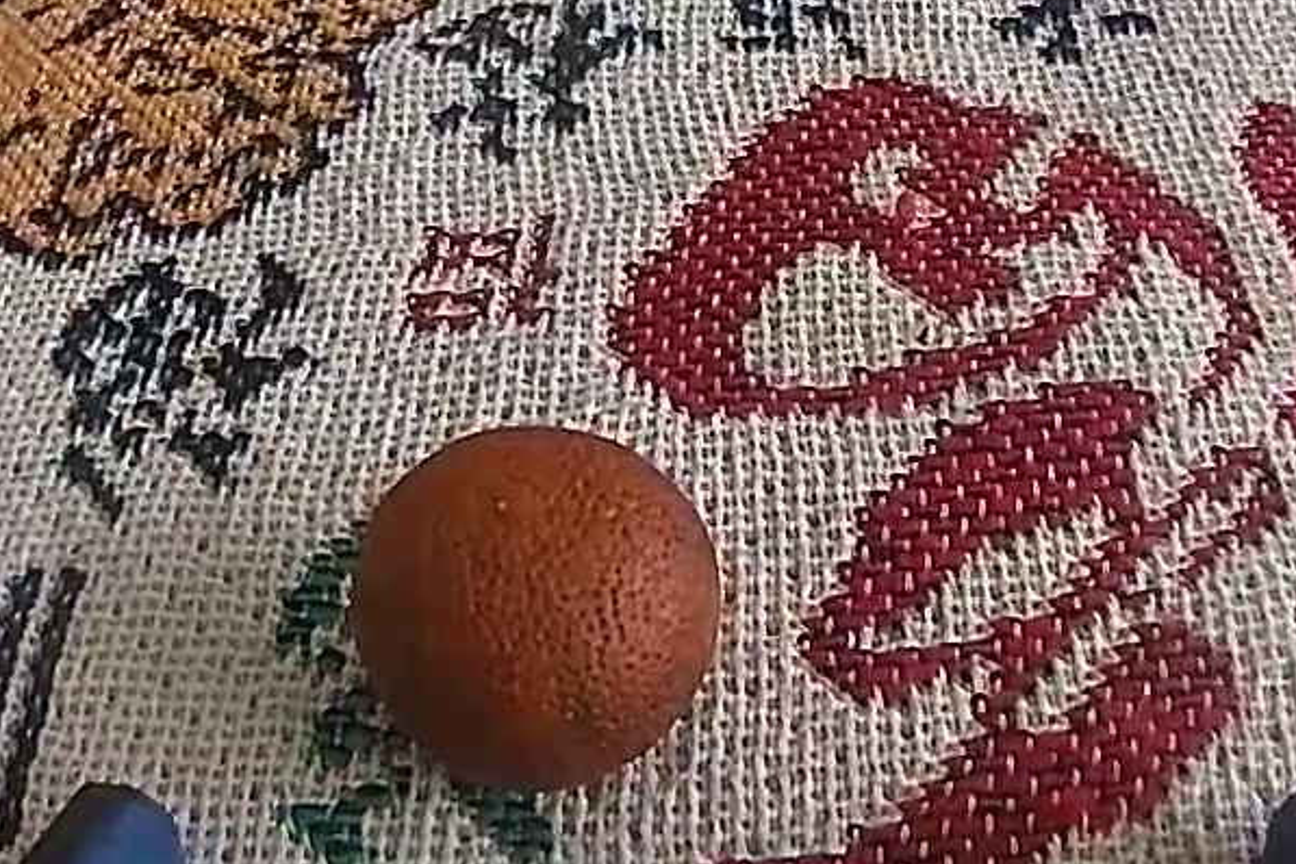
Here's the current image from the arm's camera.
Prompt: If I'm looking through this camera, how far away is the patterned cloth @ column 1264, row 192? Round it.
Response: 0.16 meters.

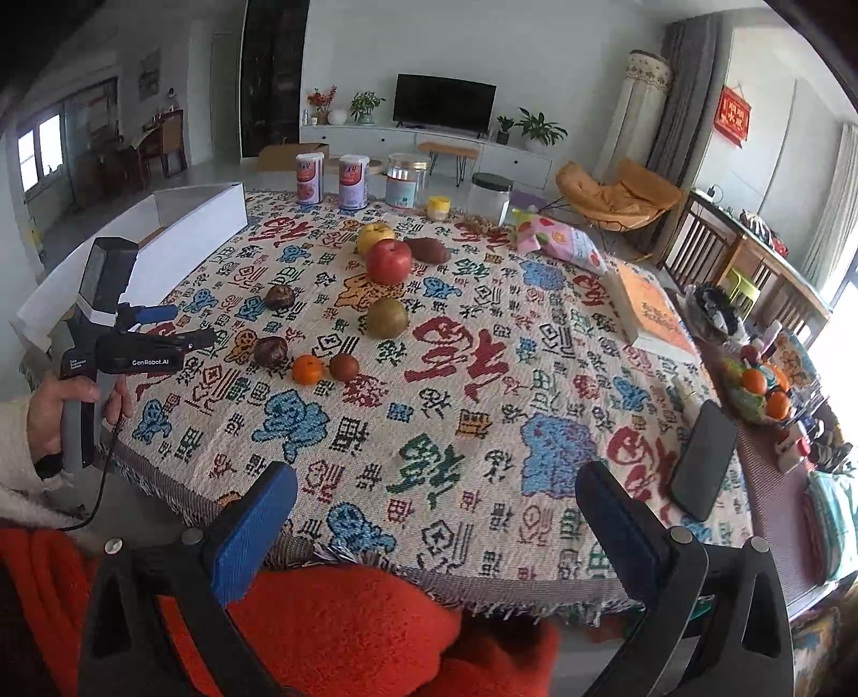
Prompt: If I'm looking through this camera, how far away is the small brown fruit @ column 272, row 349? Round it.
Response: 0.32 meters.

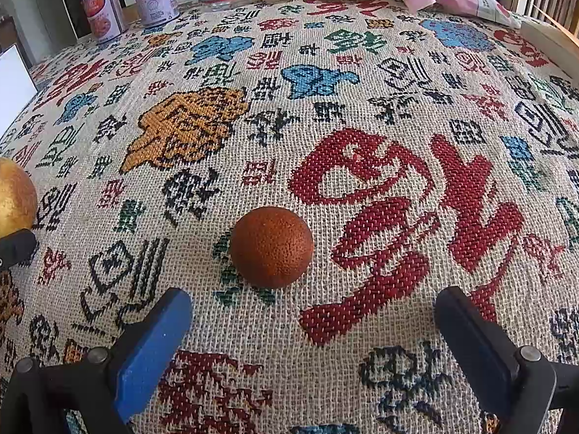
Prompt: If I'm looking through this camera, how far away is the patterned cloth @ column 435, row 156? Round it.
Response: 0.16 meters.

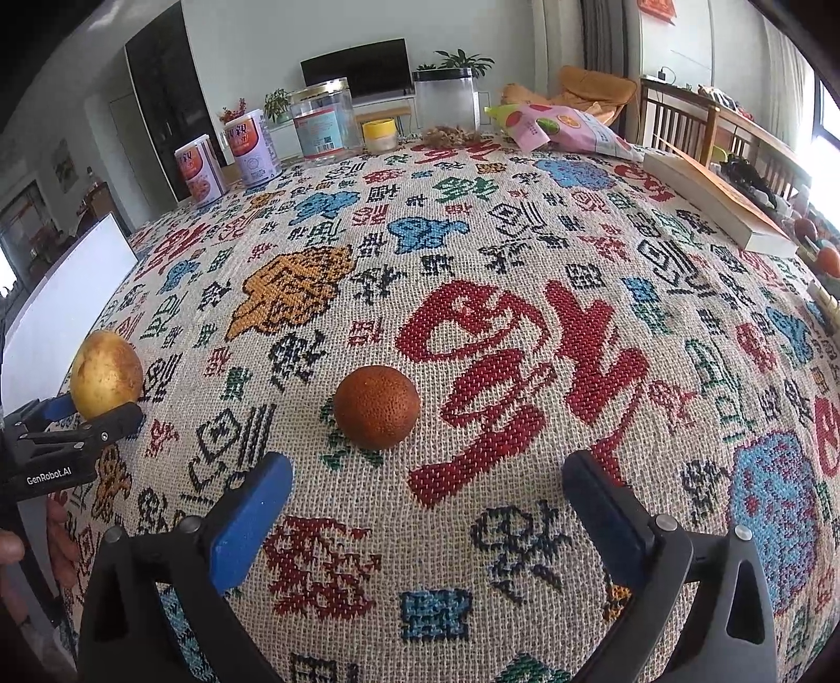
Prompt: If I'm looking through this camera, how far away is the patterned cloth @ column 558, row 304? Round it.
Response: 0.16 meters.

